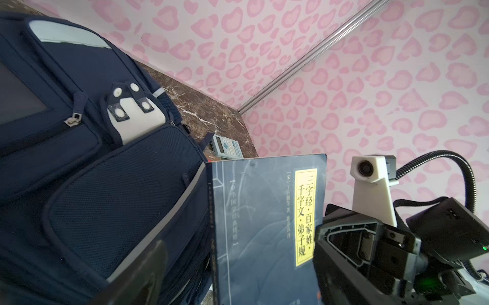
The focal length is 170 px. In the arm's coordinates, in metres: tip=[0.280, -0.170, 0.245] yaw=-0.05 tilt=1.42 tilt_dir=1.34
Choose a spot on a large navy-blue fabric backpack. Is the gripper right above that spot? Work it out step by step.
Large navy-blue fabric backpack: pixel (111, 200)
Where the gripper would land: (107, 295)
Error right in the image ≈ -0.042 m (measured parallel to the ground, though from here the point appears right of the landing spot)
Error up in the image ≈ 0.077 m
Image right, in the arm's axes = (cos(yaw), sin(yaw)) = (cos(-0.05), sin(-0.05)) = (0.999, -0.050)
Image up, in the arm's axes = (-sin(yaw), cos(yaw)) = (0.050, 0.999)
Move = error right × image right + error up × image up = -0.042 × (0.999, -0.050) + 0.077 × (0.050, 0.999) = (-0.038, 0.079) m
Target = tip + move = (0.280, -0.170) + (-0.038, 0.079) = (0.242, -0.091) m
Length of the move = √((-0.038)² + 0.079²) = 0.088 m
Lined up (within 0.02 m)? 0.088 ≥ 0.02, so no
